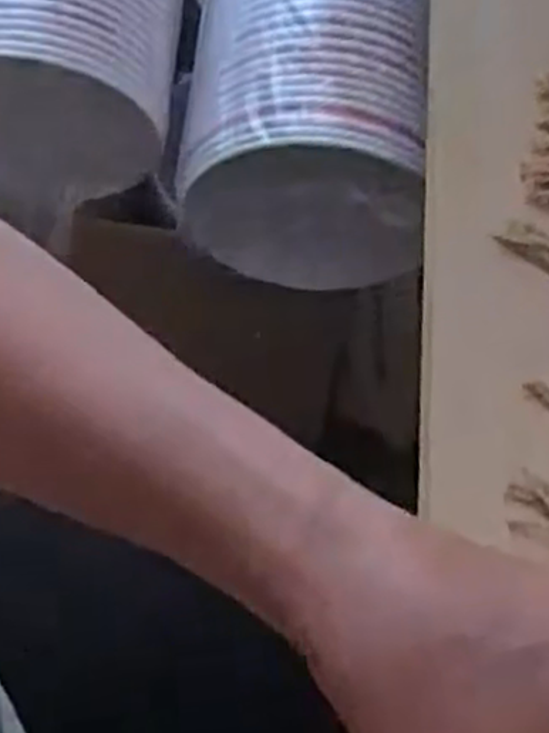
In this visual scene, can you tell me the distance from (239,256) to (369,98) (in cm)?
15.4

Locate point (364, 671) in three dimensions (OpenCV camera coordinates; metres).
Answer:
(0.019, 0.065, 0.235)

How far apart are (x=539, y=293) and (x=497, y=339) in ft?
0.109

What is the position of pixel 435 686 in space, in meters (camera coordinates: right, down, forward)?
(0.034, 0.067, 0.229)

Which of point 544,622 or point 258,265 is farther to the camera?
point 258,265

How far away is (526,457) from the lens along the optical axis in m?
0.478

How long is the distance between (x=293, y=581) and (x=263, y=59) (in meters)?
0.437

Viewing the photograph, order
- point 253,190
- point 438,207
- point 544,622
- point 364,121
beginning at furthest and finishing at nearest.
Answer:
point 253,190, point 364,121, point 438,207, point 544,622

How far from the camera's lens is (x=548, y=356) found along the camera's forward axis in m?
0.495

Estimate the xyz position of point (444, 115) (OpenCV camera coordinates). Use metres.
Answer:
(0.095, -0.141, 0.572)

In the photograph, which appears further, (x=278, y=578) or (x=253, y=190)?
(x=253, y=190)

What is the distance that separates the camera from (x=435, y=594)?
0.764 ft

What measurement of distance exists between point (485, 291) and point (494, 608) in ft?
0.968

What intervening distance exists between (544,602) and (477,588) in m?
0.015

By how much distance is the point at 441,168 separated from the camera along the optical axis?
54.8 centimetres

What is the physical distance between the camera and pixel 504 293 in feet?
1.666

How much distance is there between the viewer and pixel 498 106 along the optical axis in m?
0.564

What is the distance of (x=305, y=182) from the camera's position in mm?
645

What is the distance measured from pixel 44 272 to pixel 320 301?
0.468 m

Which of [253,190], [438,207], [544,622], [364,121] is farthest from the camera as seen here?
[253,190]

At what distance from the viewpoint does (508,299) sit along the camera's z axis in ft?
1.662

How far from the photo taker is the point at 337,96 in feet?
1.949

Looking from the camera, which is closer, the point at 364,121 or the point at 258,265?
the point at 364,121
